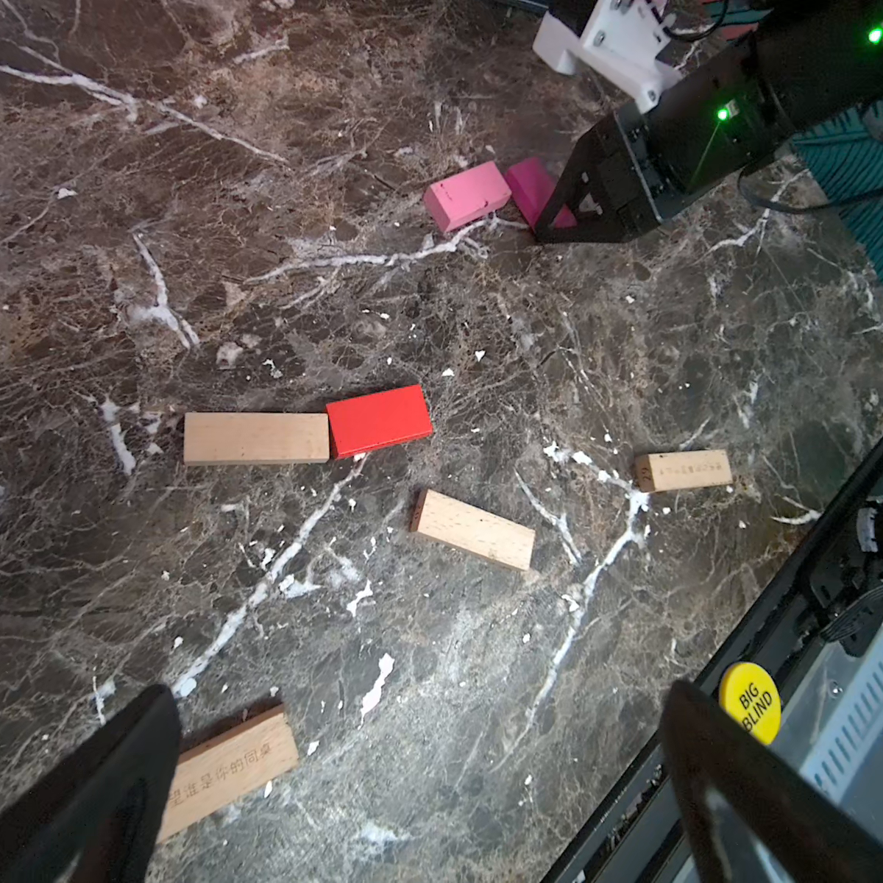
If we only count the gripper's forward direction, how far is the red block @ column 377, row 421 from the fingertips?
About 20.0 centimetres.

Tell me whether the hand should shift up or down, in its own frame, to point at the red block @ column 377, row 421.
Move the gripper down.

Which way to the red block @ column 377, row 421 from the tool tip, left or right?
The answer is left.

